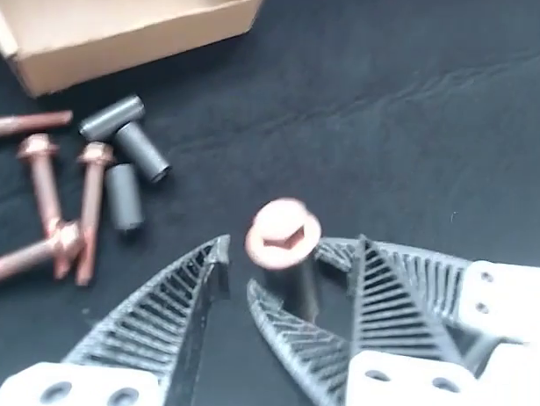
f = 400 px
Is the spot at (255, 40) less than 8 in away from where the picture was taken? nope
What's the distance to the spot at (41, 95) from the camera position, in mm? roughly 236 mm
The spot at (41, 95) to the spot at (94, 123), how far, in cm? roughly 4.0 cm
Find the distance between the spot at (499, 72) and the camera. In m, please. roughly 0.367 m
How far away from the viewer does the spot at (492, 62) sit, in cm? roughly 36.8 cm
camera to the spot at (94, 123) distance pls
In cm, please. roughly 22.8 cm
